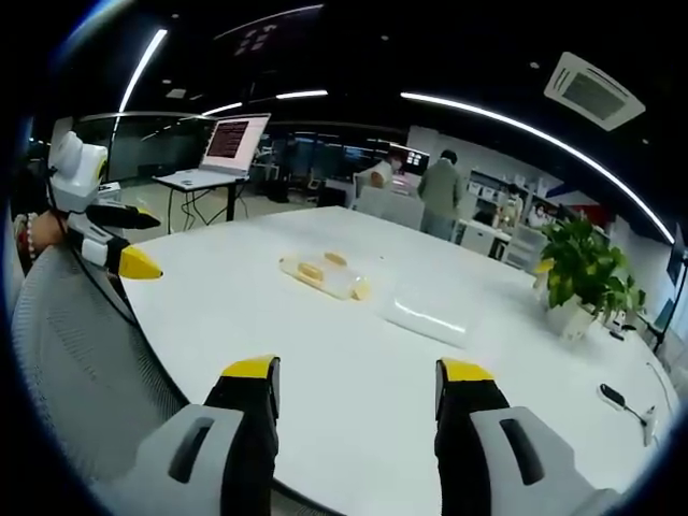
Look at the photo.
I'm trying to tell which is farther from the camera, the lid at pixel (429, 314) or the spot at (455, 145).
spot at (455, 145)
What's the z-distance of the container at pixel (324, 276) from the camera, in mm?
439
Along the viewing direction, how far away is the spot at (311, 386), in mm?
233
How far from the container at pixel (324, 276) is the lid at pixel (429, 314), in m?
0.224
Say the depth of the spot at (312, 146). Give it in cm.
486.4
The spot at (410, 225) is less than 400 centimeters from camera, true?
yes
